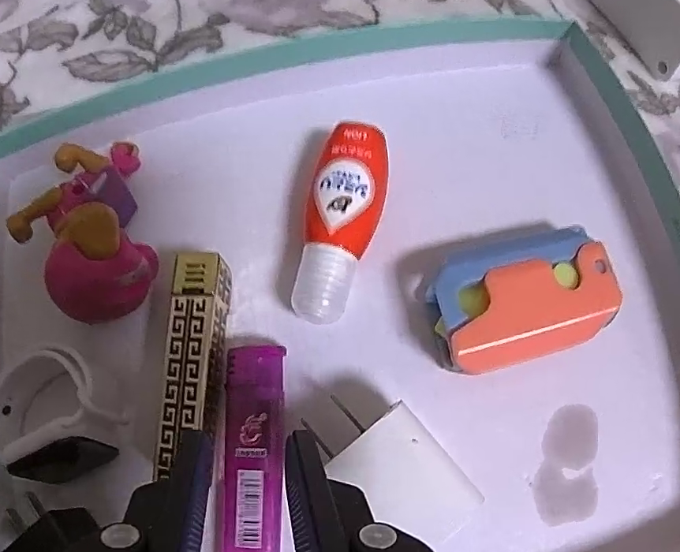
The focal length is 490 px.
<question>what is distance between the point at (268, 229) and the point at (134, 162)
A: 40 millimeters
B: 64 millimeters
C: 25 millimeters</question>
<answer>B: 64 millimeters</answer>
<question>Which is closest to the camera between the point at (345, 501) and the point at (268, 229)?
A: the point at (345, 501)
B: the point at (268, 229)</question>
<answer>A: the point at (345, 501)</answer>
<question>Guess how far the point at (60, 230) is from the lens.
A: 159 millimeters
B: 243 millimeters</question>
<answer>A: 159 millimeters</answer>
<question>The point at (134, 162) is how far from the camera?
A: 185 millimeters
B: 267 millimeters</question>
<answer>A: 185 millimeters</answer>
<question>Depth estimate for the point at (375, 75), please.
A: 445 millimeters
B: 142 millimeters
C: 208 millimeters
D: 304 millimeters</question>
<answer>C: 208 millimeters</answer>
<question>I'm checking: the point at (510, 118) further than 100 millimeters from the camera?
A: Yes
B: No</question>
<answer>A: Yes</answer>
